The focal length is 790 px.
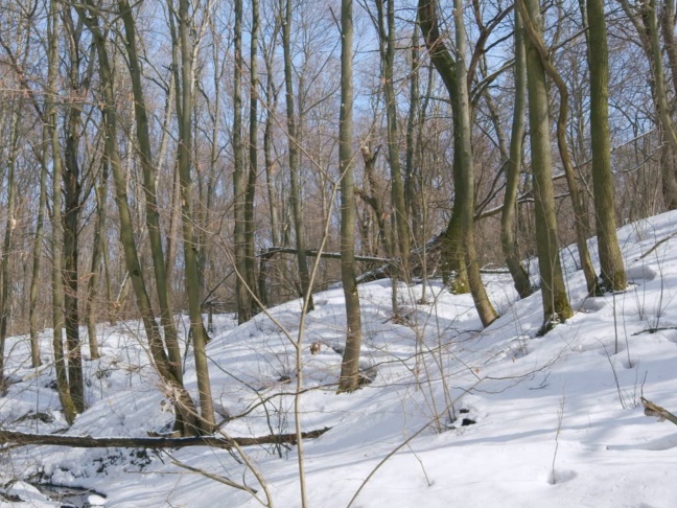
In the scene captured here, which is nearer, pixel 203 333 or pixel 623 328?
pixel 623 328

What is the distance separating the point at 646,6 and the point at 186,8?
20.4ft

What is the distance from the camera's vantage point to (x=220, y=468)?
8.38 metres

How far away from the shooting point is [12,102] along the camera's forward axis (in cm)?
1528

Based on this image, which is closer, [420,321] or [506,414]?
[506,414]

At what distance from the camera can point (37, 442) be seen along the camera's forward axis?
9.02 meters

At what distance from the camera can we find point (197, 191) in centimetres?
1105

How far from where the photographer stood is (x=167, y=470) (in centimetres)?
899

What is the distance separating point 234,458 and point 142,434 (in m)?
2.51

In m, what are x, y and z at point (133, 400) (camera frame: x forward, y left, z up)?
(11.92, 3.19, -2.28)

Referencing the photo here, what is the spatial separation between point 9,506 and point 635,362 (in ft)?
20.4

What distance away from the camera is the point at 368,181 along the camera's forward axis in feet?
41.9

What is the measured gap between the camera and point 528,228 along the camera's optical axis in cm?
1548

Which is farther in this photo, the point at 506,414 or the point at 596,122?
the point at 596,122

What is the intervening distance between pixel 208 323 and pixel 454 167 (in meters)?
7.75

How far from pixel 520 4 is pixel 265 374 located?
5767 millimetres

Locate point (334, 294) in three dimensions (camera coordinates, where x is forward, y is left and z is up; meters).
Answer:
(14.14, 0.09, -0.72)

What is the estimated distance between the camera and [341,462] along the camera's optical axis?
6894mm

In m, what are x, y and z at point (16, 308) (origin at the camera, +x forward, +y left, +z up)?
(25.85, 11.02, -1.87)

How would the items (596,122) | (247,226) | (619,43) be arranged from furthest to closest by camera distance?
(619,43)
(247,226)
(596,122)

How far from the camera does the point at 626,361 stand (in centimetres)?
703

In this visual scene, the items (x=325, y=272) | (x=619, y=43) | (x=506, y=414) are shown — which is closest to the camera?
(x=506, y=414)

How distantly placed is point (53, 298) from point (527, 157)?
1302cm
